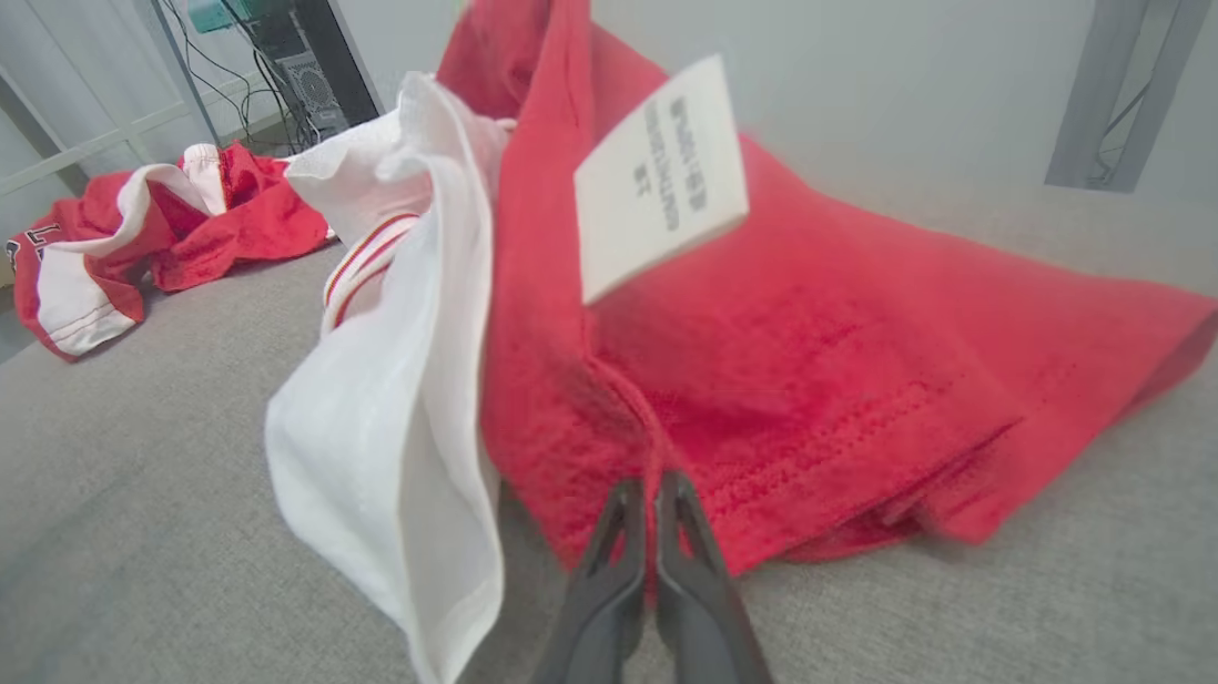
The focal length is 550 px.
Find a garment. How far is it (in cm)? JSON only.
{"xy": [206, 214], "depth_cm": 34.3}
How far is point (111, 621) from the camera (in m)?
0.157
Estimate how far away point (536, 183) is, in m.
0.103
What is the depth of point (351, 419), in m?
0.100
